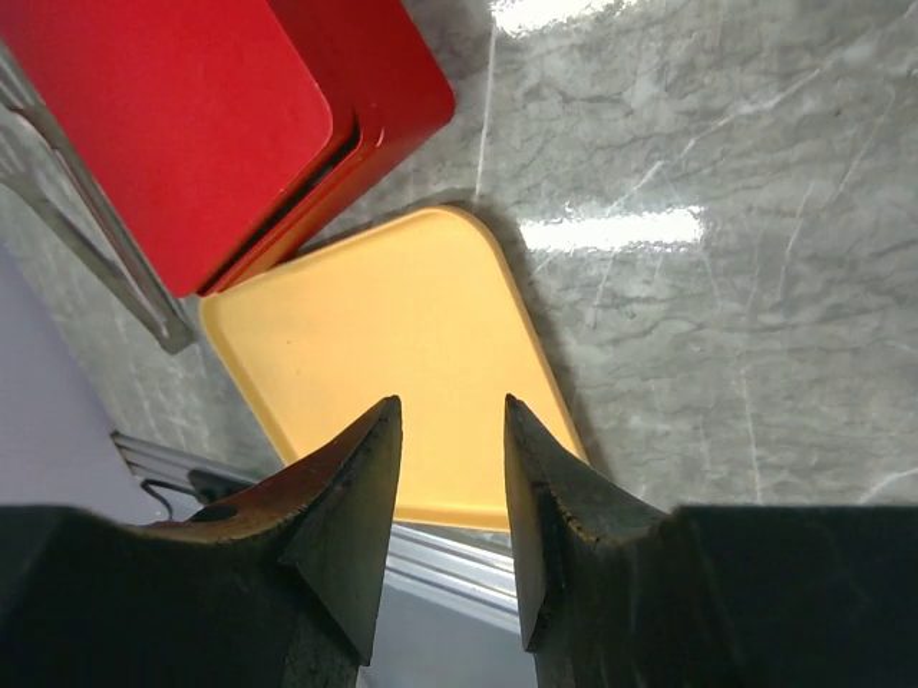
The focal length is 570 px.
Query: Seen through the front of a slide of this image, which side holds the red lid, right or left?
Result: Left
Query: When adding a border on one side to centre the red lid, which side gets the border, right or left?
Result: Left
